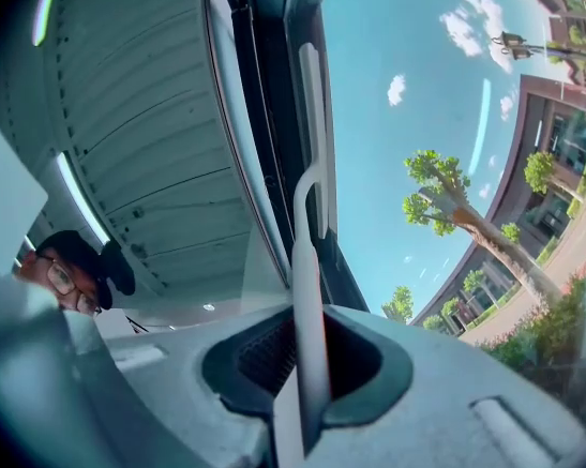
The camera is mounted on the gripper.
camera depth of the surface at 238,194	142.2 cm
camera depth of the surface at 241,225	163.6 cm
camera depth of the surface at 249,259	81.7 cm
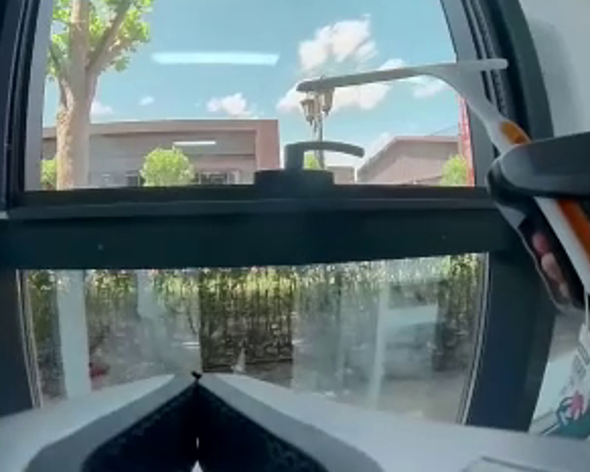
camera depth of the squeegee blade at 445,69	51.3 cm
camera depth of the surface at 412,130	49.0 cm
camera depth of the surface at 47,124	30.9 cm
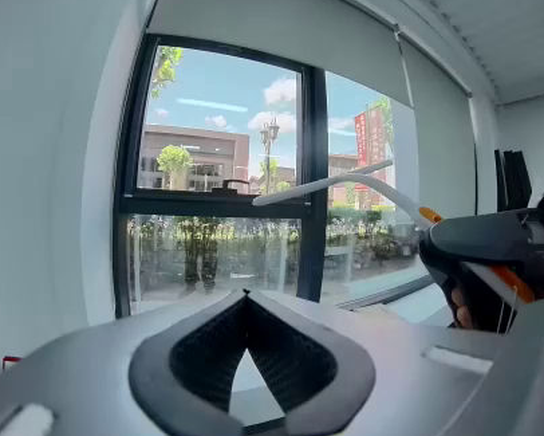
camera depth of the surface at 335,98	99.4 cm
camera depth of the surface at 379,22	104.3 cm
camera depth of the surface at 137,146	64.7 cm
